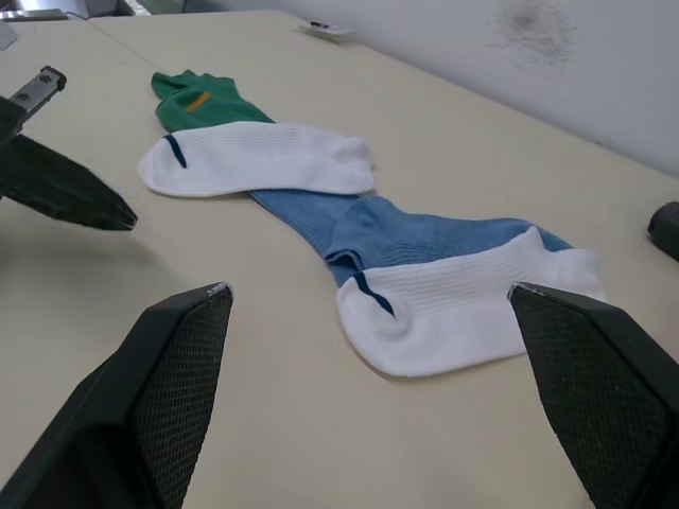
(1) How much distance separates the camera from pixel (657, 231)? [inches]
Solution: Estimated at 15.5 inches.
(2) Between pixel (439, 327) and pixel (292, 97), which is at greater depth?
Solution: Pixel (292, 97), by depth.
(3) Please verify whether the lens is less than 6.7 inches from pixel (586, 472). Yes or no?
Solution: Yes
(4) Does pixel (483, 212) appear deeper in the image than pixel (459, 75)? Yes or no?
Solution: No
